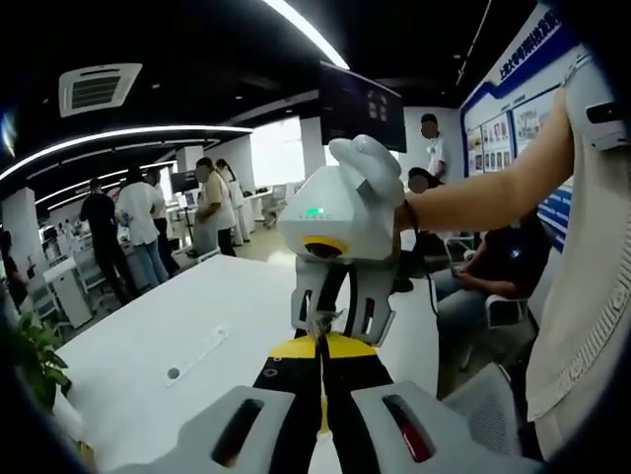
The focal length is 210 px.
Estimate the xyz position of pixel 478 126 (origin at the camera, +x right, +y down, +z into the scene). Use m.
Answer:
(2.634, -1.820, 2.334)

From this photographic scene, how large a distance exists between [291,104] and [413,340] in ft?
15.39

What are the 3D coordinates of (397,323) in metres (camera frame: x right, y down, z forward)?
(0.228, 0.251, 0.543)

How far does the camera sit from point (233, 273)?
3.113 ft

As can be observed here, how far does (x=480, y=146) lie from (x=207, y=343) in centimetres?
398.8

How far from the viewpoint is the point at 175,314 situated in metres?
0.62

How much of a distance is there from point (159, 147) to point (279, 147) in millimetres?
3760

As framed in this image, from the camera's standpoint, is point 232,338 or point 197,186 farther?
point 197,186

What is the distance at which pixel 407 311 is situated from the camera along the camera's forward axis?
584 millimetres

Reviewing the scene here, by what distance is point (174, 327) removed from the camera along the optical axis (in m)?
0.55

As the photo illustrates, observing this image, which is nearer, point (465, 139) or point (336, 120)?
point (336, 120)

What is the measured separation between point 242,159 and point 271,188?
1744mm

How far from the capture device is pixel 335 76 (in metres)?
0.64

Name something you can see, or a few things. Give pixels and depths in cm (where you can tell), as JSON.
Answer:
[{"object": "green plant", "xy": [30, 355]}, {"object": "long flat white strip", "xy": [196, 355], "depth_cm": 44.5}, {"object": "white worktop", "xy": [148, 346]}]

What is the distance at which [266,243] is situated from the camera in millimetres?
3774

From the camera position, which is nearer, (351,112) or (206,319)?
(206,319)

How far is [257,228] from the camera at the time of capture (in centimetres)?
481.5

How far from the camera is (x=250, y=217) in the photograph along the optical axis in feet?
14.65
